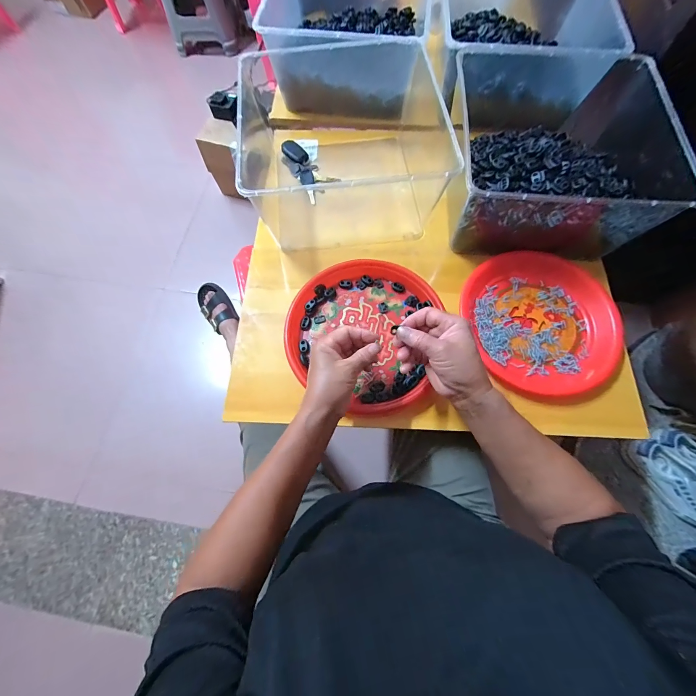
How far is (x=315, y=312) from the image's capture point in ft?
1.569

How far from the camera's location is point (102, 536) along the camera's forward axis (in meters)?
0.827

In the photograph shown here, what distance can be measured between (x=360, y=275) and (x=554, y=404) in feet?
1.120

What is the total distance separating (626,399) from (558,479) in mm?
221

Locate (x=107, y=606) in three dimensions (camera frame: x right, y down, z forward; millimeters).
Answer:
(-610, 657, 767)

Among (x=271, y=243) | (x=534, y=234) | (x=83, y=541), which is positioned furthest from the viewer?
(x=83, y=541)

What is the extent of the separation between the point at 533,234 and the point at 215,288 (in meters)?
0.826

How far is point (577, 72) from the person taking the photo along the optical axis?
529mm

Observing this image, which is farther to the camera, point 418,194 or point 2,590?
point 2,590

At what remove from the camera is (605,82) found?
0.534 metres

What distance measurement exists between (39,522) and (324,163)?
4.036 ft

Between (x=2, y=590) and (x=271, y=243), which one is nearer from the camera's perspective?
(x=271, y=243)

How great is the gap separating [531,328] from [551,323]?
34mm

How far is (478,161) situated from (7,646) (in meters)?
1.983

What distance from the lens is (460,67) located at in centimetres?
46.8

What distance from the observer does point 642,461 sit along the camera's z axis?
0.752 metres

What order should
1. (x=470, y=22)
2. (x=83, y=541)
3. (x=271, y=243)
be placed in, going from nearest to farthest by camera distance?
1. (x=271, y=243)
2. (x=470, y=22)
3. (x=83, y=541)

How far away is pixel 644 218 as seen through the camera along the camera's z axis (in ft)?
1.407

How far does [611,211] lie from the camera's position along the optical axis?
44.9 cm

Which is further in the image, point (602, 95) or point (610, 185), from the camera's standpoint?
point (602, 95)

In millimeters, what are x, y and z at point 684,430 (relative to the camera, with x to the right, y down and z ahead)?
(899, 219, 806)

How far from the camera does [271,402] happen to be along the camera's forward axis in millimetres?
454

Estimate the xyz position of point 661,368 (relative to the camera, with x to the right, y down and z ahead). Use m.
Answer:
(0.843, 0.055, 0.811)
